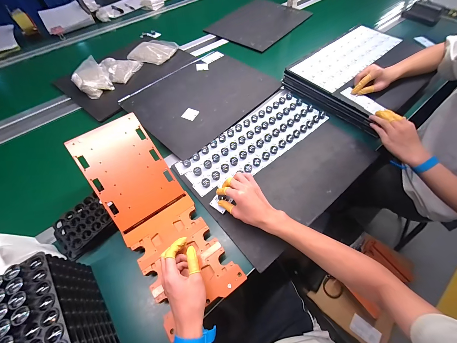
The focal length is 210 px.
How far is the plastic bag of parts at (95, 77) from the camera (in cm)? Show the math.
Endpoints: (85, 59), (113, 90)
Actual span ≈ 15.9 cm
Span in pixels = √((113 − 85)² + (90 − 59)²) = 42 px
Depth = focal length × actual span / span in pixels = 210 × 15.9 / 42 = 79.5 cm
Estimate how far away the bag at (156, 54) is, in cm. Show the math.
Endpoints: (127, 58), (178, 47)
Actual span ≈ 22.7 cm
Span in pixels = √((178 − 127)² + (58 − 47)²) = 52 px
Depth = focal length × actual span / span in pixels = 210 × 22.7 / 52 = 91.7 cm
